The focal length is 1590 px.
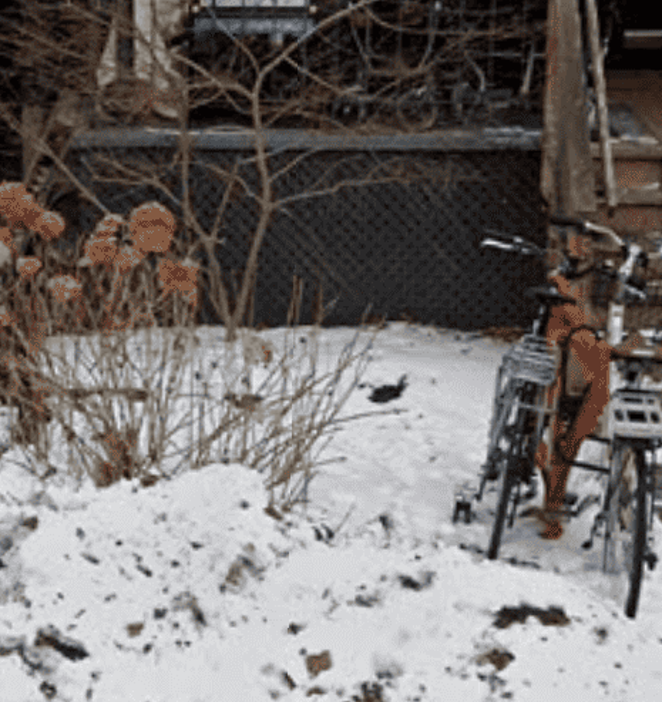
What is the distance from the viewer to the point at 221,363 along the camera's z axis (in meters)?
7.09

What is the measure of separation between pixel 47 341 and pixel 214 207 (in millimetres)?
2353

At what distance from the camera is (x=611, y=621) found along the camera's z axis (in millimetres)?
4924

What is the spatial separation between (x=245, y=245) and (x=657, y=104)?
2.64 m

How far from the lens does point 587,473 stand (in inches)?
239

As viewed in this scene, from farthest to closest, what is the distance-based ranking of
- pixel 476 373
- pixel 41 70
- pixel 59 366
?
pixel 41 70, pixel 476 373, pixel 59 366

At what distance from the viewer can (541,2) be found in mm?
9074

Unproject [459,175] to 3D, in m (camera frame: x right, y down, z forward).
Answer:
(0.64, -0.87, 7.87)

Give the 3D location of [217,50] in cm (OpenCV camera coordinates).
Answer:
(-60, -157, 828)

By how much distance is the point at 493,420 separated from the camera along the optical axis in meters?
5.57

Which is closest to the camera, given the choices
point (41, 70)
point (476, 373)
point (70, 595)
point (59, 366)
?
point (70, 595)

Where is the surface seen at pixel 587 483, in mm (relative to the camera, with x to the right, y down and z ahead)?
(967, 500, 6006)

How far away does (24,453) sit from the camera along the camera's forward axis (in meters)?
5.82

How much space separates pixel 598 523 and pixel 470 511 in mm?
479

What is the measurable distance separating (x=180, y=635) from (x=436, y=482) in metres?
1.61

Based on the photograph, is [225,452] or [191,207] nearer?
[225,452]

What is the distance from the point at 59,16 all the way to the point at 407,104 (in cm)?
236

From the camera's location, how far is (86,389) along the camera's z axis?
5628 mm

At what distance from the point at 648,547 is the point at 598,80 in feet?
8.86

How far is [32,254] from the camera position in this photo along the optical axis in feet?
26.2

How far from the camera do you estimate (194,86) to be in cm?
748

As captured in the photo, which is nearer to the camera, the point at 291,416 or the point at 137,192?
the point at 291,416

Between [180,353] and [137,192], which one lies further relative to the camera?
[137,192]
